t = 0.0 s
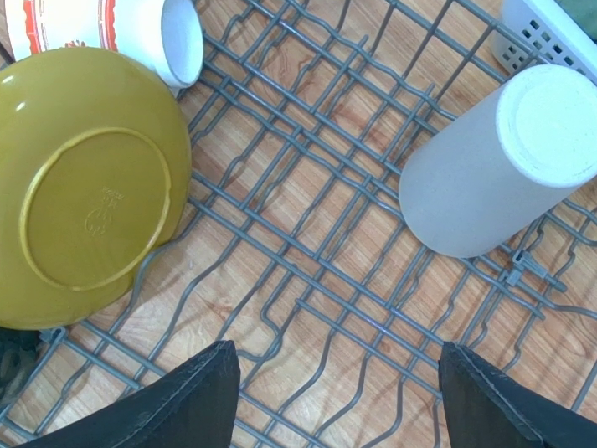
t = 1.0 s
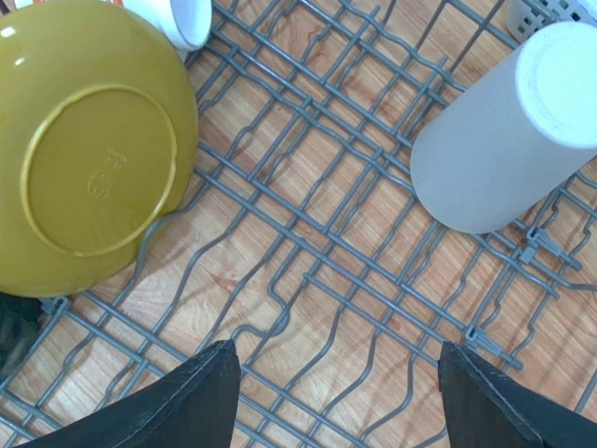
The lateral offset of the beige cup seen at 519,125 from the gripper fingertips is 8.1 centimetres right.
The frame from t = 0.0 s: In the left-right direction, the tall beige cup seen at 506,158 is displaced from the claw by 7.6 centimetres right.
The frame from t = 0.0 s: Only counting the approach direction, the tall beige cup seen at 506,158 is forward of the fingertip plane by 12.6 centimetres.
